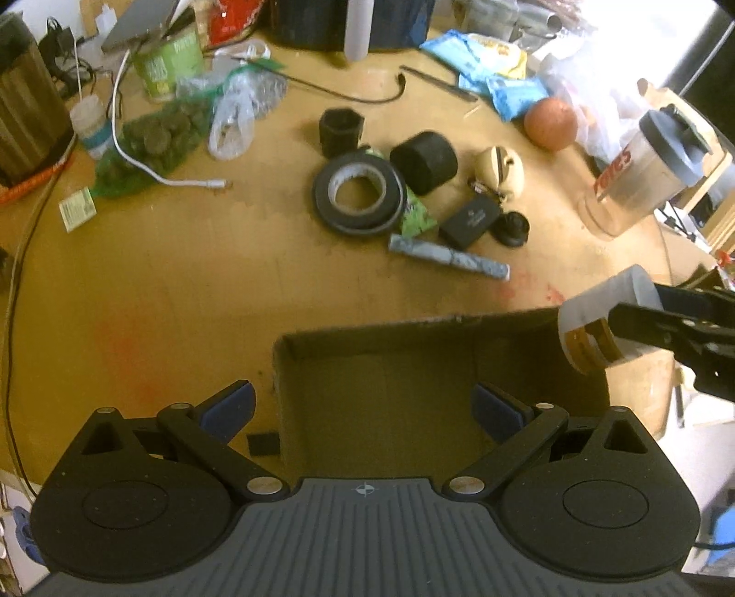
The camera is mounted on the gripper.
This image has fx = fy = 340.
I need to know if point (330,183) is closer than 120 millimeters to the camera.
nope
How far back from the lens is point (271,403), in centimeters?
about 24.1 centimeters
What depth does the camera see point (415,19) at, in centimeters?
about 32.8 centimeters
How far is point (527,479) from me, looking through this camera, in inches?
about 2.3 inches
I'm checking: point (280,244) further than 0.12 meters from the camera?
yep
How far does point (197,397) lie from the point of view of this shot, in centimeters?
about 23.6 centimeters
